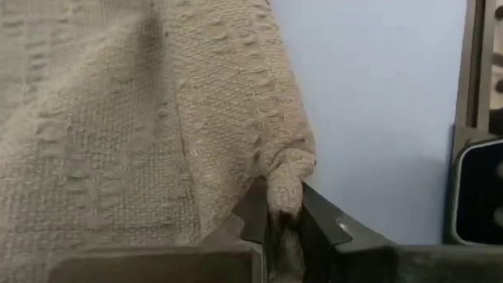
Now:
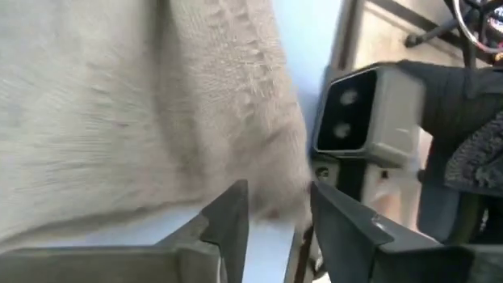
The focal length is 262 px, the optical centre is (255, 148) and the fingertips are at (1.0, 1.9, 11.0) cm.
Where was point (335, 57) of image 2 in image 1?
[462, 111]
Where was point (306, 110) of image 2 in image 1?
[430, 179]
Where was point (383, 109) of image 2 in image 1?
out of view
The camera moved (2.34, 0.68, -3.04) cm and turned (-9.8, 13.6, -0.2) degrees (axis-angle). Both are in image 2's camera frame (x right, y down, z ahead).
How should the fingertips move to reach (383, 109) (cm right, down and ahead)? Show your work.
Same point in image 1: out of view, so can't triangulate
Depth ≈ 11.6 cm
Right of the camera = (x - centre x) · depth / focal length = (383 - 255) · 11.6 / 262 = 5.7 cm
Down from the camera = (y - centre y) · depth / focal length = (109 - 148) · 11.6 / 262 = -1.7 cm
From the fingertips = (right, down, depth) - fingertips = (5.7, -1.7, 11.6) - (1.0, 1.9, 11.0) = (4.7, -3.6, 0.6) cm
Would the fingertips close on that exact spot? no
